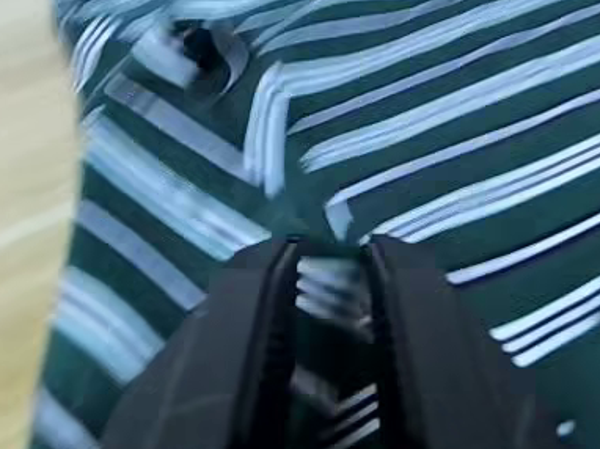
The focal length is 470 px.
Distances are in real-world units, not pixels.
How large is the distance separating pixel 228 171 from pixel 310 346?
5.5 cm

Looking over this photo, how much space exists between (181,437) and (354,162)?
0.086 metres

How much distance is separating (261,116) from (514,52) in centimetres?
8.6

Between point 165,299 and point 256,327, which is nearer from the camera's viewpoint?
point 256,327

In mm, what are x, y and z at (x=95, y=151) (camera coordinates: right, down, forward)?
(-62, -22, 145)

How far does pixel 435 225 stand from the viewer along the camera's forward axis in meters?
0.111

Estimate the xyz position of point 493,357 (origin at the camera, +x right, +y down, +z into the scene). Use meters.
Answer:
(0.026, 0.017, 0.063)

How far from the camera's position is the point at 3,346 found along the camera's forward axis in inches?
5.11

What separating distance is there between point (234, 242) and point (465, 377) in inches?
2.69

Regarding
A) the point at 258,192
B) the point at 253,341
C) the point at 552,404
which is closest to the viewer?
the point at 253,341

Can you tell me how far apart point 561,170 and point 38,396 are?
0.466ft

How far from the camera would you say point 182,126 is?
0.142 metres

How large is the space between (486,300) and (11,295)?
0.417 feet

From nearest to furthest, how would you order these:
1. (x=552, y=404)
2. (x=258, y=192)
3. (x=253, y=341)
(x=253, y=341), (x=552, y=404), (x=258, y=192)

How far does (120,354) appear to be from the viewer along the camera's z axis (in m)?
0.105

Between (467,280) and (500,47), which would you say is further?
(500,47)

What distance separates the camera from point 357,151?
13.0 centimetres

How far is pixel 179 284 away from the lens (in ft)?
0.363

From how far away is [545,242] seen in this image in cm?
11.7

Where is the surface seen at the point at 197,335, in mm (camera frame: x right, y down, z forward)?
(-14, 15, 67)

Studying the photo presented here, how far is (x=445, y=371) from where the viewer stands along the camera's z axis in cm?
6.1

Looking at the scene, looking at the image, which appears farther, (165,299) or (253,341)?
(165,299)

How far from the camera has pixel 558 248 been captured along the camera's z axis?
116 millimetres
